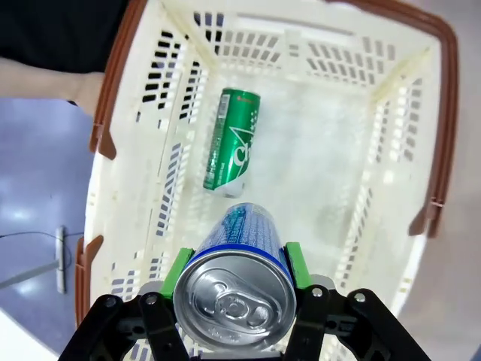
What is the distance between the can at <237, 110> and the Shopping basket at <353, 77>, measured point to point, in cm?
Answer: 14.3 centimeters
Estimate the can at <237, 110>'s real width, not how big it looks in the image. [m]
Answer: 0.049 meters
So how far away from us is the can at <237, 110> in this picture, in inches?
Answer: 12.4 inches
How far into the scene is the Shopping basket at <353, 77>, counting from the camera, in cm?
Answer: 28.0 centimeters
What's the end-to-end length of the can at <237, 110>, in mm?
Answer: 128 millimeters
